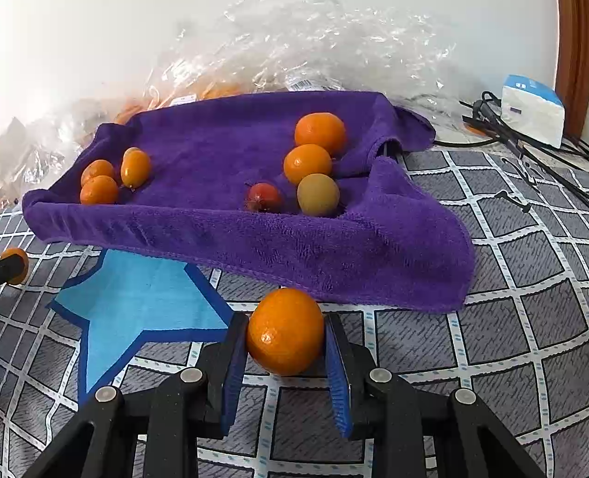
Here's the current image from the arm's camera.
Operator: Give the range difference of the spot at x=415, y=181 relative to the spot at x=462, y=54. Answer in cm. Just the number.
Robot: -12.1
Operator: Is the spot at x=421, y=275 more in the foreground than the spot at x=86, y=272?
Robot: yes
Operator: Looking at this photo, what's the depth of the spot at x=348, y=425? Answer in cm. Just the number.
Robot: 6.3
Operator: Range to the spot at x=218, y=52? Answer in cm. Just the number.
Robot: 34.6
